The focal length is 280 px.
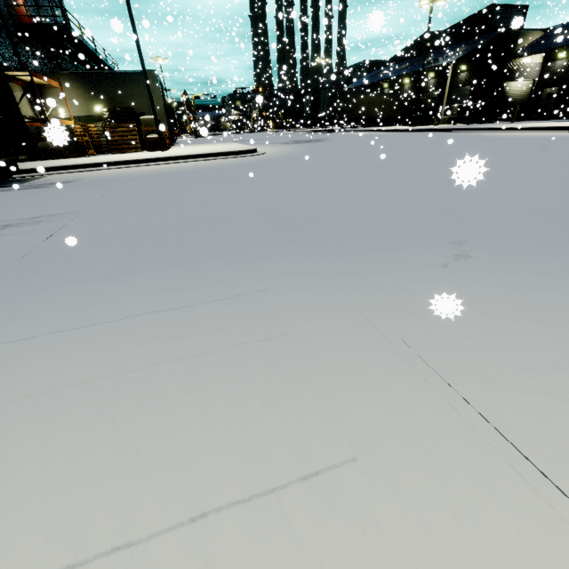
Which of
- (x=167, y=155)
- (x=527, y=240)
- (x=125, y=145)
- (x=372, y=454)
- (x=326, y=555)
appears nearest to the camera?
(x=326, y=555)

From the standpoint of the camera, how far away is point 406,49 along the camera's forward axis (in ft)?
133

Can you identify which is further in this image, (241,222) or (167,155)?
(167,155)

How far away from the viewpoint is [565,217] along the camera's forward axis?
11.0 ft

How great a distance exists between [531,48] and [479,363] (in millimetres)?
41985

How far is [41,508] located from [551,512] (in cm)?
173

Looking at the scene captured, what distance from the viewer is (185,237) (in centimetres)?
349

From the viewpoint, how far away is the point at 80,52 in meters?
25.1

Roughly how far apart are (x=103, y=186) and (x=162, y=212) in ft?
14.4

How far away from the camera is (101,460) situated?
1.15 m

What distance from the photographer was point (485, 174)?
5.96 m

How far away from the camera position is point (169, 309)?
2.10 m

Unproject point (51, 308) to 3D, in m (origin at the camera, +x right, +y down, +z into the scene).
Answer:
(-1.81, 0.18, 2.21)

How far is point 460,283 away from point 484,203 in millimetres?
2677

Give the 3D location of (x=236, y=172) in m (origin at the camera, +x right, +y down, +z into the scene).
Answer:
(-1.45, -3.33, 8.50)

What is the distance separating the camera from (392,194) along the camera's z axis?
486 cm

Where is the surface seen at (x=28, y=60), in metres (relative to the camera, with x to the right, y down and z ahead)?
(-17.68, -15.41, 19.61)

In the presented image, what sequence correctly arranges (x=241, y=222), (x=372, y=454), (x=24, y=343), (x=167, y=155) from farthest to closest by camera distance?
1. (x=167, y=155)
2. (x=241, y=222)
3. (x=24, y=343)
4. (x=372, y=454)

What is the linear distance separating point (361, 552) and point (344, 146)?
16772 millimetres

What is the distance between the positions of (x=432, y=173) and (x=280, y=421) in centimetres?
687

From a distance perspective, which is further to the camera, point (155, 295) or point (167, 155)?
point (167, 155)

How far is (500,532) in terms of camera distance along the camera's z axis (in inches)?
34.5

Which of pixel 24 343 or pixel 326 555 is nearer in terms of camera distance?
pixel 326 555
